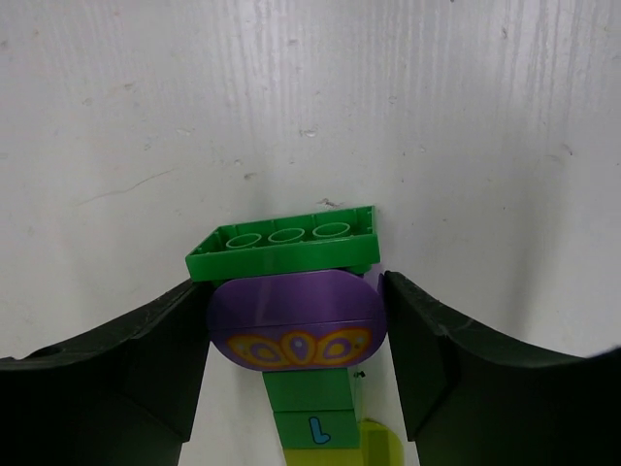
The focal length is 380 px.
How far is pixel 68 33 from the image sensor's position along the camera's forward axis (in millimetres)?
142

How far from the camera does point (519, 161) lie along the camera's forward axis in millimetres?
138

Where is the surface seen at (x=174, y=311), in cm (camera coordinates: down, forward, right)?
(2.0, 10.4, -3.8)

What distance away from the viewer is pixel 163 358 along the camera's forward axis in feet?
0.31

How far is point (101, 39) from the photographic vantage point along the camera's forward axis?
5.57 inches

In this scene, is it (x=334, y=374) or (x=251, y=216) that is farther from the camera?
(x=251, y=216)

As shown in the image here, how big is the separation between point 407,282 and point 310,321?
0.04m

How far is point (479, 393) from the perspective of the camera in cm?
6.2

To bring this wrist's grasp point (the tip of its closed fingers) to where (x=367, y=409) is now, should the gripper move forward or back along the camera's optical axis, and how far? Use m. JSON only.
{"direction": "forward", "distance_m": 0.031}

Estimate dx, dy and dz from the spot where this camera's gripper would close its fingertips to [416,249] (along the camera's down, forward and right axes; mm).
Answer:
(-12, 3, 47)

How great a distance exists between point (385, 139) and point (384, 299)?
0.194ft

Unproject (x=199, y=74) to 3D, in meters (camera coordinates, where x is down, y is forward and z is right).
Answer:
(-0.061, 0.141, -0.043)

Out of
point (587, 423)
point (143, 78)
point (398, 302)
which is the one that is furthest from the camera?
point (143, 78)

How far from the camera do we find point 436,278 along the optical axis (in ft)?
0.51

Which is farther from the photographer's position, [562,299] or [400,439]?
[400,439]

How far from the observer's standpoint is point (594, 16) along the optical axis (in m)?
0.12

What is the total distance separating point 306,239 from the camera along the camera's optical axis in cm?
14.1

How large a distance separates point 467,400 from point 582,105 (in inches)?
4.62

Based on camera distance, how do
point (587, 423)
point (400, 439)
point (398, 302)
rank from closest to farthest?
1. point (587, 423)
2. point (398, 302)
3. point (400, 439)

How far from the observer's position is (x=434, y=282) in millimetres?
156

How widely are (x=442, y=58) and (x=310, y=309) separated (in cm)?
9.7

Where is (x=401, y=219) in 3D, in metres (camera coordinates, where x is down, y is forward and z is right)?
(-0.007, 0.150, 0.035)

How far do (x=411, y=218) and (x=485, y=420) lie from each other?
0.10 meters

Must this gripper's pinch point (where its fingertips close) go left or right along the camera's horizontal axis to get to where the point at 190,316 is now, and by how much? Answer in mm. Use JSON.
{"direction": "left", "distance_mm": 32}

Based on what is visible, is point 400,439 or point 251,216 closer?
point 251,216

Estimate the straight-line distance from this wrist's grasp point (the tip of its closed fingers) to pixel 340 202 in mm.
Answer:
35

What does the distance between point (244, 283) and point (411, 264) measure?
2.74 inches
